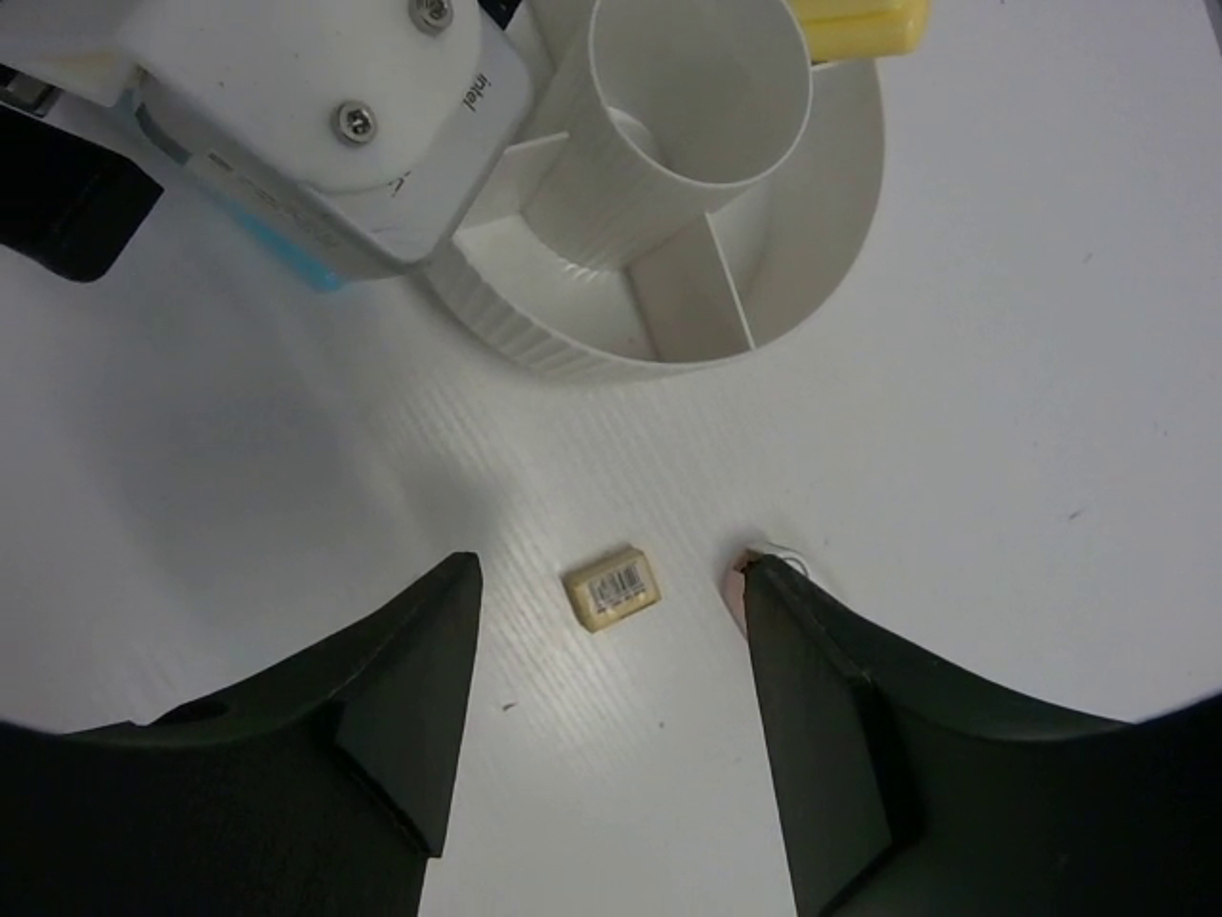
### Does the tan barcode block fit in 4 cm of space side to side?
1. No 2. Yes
2. Yes

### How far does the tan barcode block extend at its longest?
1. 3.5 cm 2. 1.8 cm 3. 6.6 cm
1. 3.5 cm

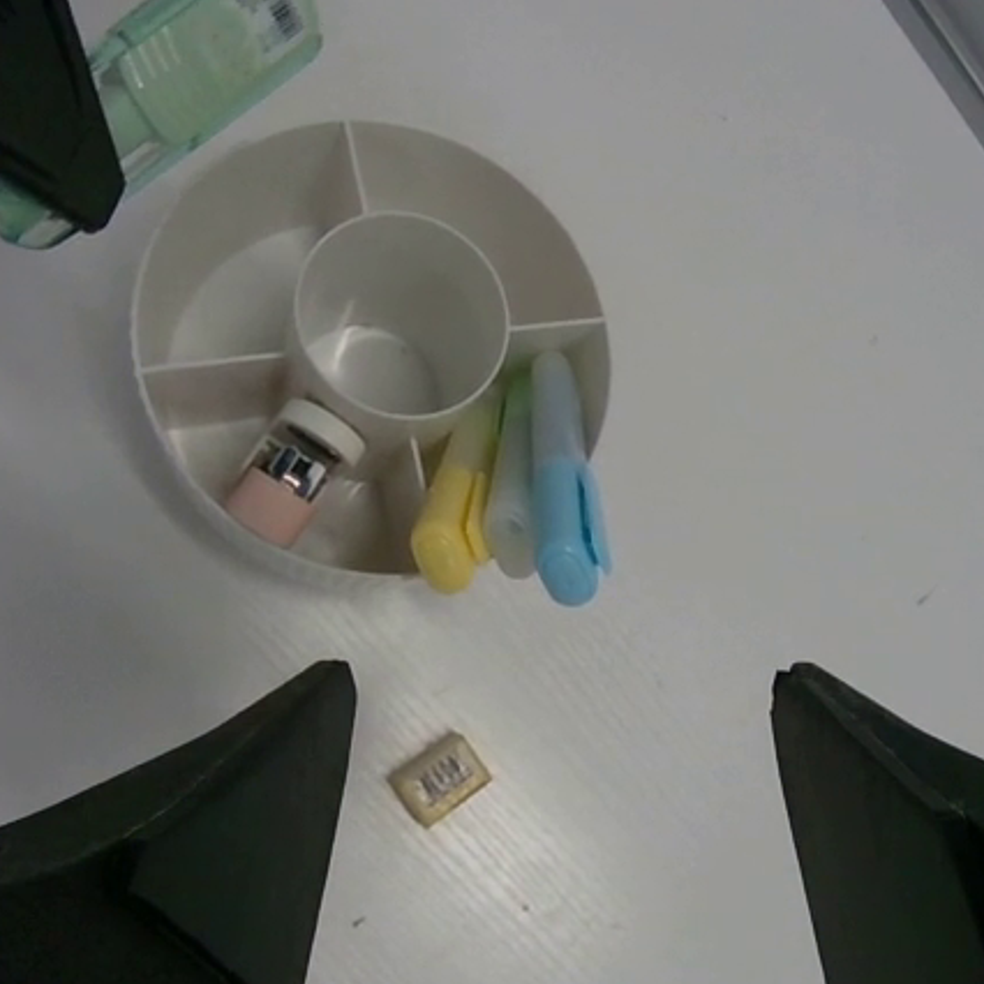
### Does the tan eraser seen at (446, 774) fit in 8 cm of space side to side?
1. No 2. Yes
2. Yes

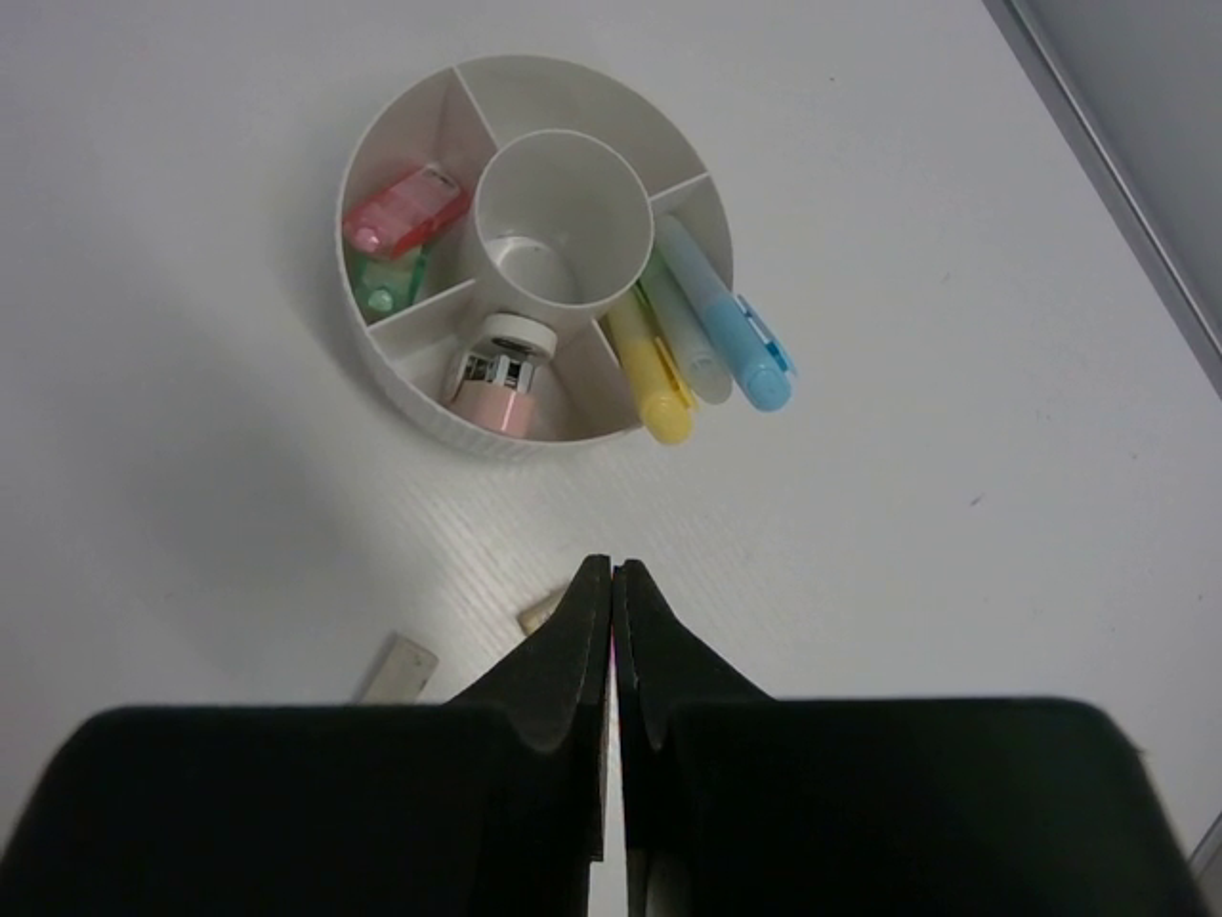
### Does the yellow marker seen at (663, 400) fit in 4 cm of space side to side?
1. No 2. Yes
2. Yes

